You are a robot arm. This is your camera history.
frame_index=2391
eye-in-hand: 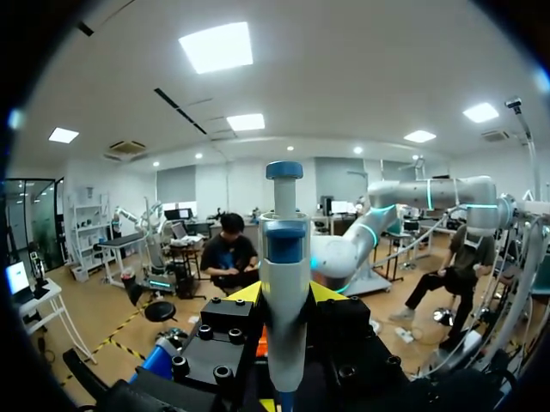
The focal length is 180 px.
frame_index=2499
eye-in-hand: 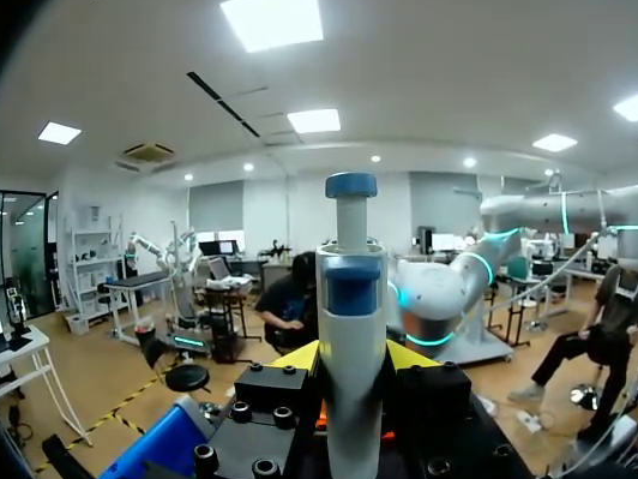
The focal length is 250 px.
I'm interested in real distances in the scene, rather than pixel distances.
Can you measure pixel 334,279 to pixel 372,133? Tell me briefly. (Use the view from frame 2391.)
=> Looks like 13.2 feet.
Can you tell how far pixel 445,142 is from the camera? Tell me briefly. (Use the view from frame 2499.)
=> About 11.4 feet from the camera.
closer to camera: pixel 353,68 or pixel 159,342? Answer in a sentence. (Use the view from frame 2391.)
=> It's pixel 159,342.
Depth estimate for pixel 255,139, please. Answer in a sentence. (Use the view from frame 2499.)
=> Its depth is about 11.3 feet.
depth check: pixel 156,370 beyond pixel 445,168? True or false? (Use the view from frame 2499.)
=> false
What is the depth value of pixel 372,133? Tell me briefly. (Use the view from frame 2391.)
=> Close to 11.1 feet.
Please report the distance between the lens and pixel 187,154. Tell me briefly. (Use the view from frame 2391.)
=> Around 12.8 feet.
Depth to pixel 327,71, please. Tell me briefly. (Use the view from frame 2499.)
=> Estimated at 6.3 feet.
